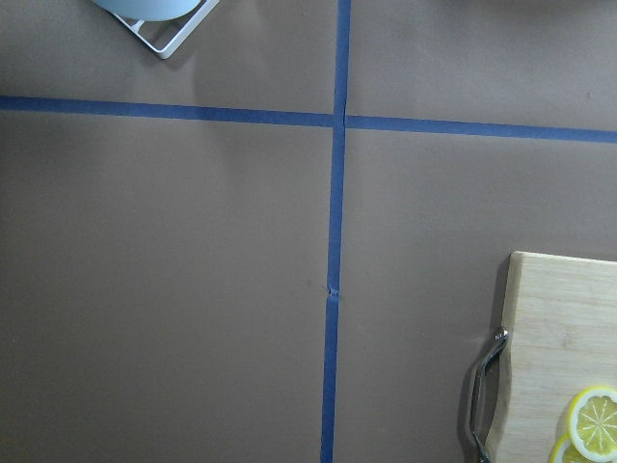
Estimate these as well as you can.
What is the depth value of the point at column 567, row 318, in cm? Just the number.
35.7

What is the depth value of the point at column 36, row 283, in cm? Just the number.
33.2

What is the depth value of the point at column 424, row 276, in cm? Just the number.
36.0

What is the depth value of the point at column 286, row 72, in cm? Just the number.
34.2

What is the depth value of the point at column 533, row 113, in cm? Just the number.
36.3

What is the depth value of the point at column 103, row 126, in cm? Just the number.
33.1

If I'm looking through this camera, how far away is the point at column 490, row 428, in cm? Just the number.
36.7

